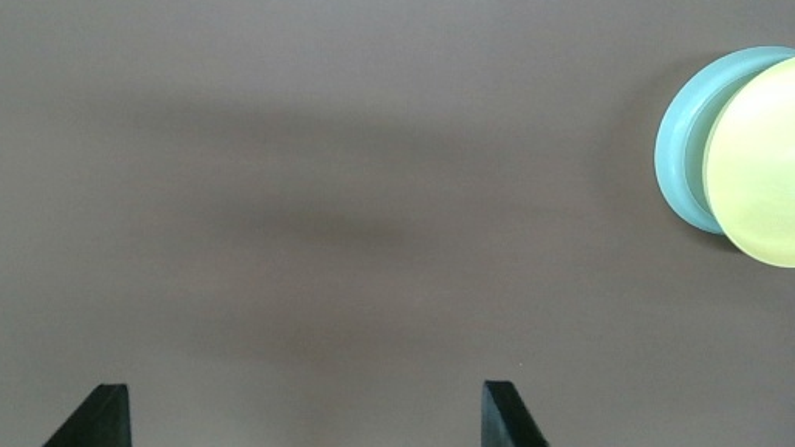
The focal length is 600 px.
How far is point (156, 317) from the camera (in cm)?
60.5
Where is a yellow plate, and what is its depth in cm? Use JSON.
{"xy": [769, 147], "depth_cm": 50.4}
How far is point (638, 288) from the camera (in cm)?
59.5
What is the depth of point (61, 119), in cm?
54.8
